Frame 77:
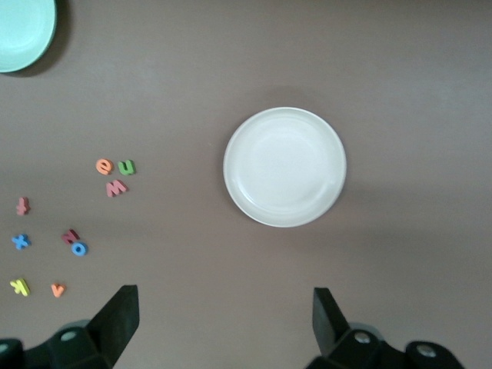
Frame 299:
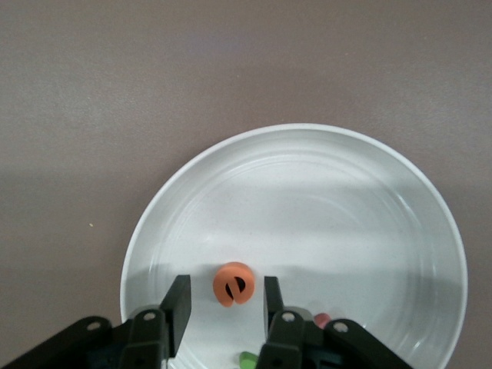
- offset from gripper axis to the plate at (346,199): Right 3 in and up 2 in.
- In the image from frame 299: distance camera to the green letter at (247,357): 7 in.
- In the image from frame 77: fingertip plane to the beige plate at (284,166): 14 in.
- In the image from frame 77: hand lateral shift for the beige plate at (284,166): Right 3 in.
